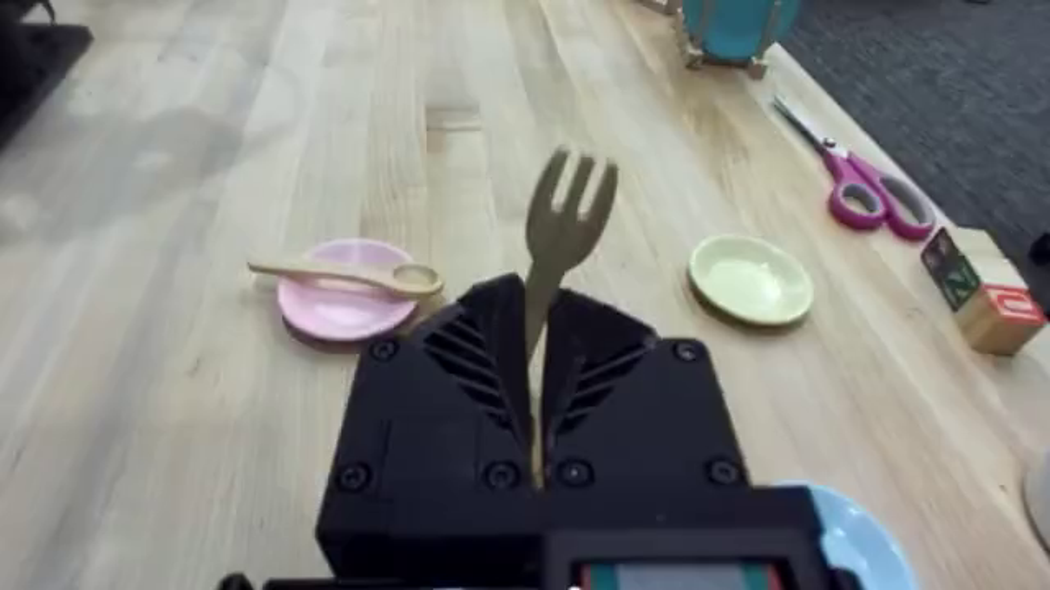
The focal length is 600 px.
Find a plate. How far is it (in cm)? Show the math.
Position in the image: (748, 277)
Edges: (692, 254), (809, 306)
Size in the image = √((809 - 692)² + (306 - 254)²) = 128 px
Real size ≈ 7.8 cm
Depth = focal length × real size / size in the image = 600 × 7.8 / 128 = 36.6 cm
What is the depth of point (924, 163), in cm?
211.8
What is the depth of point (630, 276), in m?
0.39
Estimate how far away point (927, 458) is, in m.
0.31
